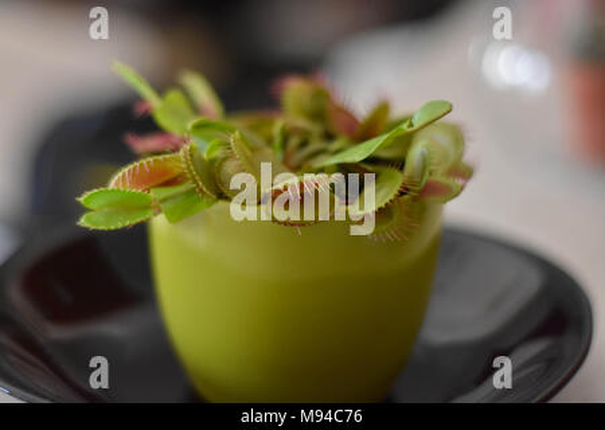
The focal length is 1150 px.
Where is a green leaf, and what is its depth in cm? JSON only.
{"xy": [390, 136], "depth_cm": 30.8}
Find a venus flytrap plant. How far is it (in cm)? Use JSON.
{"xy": [289, 156], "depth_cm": 34.4}
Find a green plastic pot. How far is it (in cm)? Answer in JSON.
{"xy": [292, 305], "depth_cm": 33.0}
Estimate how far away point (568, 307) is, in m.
0.37
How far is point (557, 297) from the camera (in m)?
0.38
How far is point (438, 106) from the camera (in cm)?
30.8
